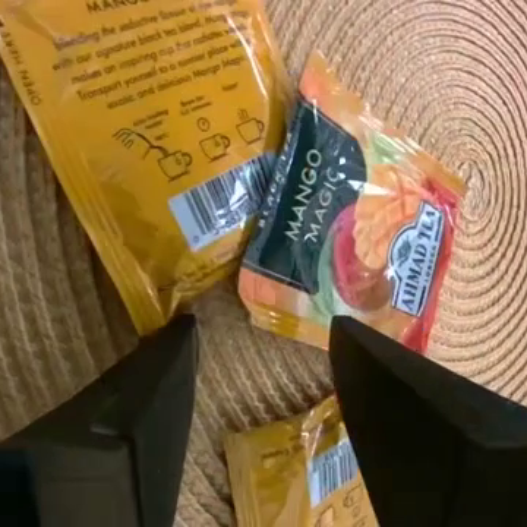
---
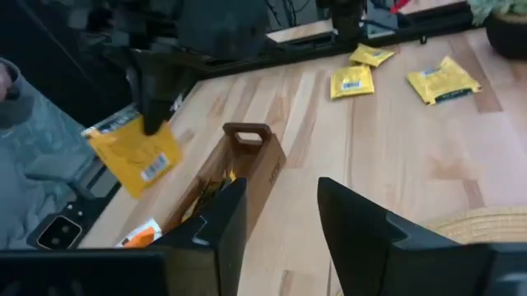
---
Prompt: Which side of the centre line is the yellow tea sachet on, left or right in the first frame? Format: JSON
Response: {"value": "left"}

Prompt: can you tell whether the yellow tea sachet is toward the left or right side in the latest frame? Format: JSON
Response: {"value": "right"}

